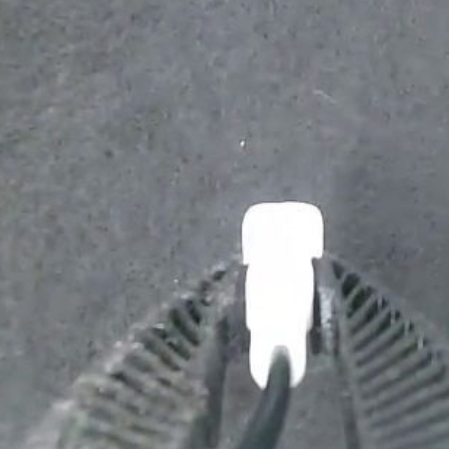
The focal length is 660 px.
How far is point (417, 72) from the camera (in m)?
0.171
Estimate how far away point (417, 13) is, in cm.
17.2
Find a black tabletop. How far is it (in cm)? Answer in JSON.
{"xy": [85, 28], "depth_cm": 16.3}
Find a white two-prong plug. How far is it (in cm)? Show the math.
Pixel: (282, 268)
Edge pixels: (245, 295), (314, 295)
Span in the image = 314 − 245 = 69 px
Real span ≈ 1.3 cm
Depth = focal length × real span ÷ span in the image = 660 × 1.3 ÷ 69 = 12.4 cm
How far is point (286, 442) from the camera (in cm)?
16.1
